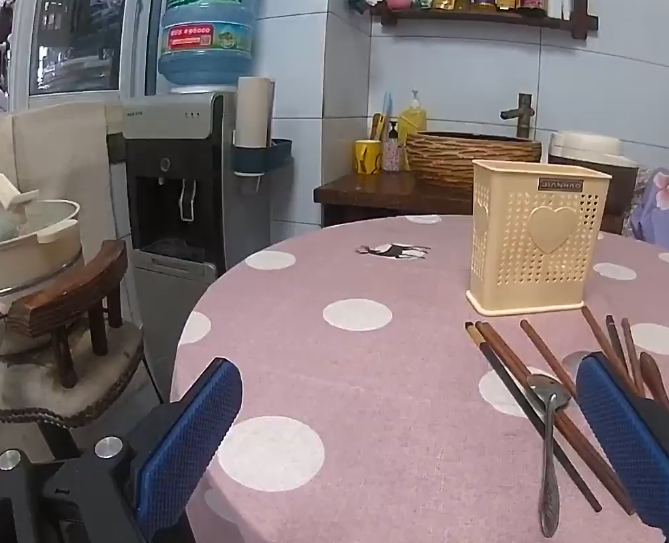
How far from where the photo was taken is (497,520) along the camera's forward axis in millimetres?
190

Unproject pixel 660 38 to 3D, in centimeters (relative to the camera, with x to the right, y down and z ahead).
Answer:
(108.8, -80.2, 93.8)

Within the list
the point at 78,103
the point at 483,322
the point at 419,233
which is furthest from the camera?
the point at 78,103

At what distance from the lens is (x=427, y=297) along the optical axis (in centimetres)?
46.8

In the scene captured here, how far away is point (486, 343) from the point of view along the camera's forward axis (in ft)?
1.18

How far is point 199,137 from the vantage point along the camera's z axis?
90.3cm

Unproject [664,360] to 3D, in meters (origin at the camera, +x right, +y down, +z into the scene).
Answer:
(0.306, 0.094, 0.299)

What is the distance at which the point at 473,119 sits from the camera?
4.260 ft

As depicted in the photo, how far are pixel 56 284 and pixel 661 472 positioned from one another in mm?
568

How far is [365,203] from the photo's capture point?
1.05m

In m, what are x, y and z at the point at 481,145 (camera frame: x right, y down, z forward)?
(0.350, -0.304, 0.935)

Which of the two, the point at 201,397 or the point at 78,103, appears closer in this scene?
the point at 201,397

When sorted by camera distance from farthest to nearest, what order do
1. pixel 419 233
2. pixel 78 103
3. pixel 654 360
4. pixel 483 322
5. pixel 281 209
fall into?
pixel 281 209
pixel 78 103
pixel 419 233
pixel 483 322
pixel 654 360

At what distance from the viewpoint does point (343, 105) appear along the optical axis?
3.935 feet

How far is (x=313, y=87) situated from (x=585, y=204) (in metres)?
0.88

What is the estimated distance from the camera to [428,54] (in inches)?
50.11

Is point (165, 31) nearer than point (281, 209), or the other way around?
point (165, 31)

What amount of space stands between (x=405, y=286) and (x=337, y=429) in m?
0.26

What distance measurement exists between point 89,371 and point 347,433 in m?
0.42

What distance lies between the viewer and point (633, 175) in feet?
2.56

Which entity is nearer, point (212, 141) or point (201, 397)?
point (201, 397)

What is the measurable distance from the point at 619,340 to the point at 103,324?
636 millimetres

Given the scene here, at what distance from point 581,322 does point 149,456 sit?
0.44m
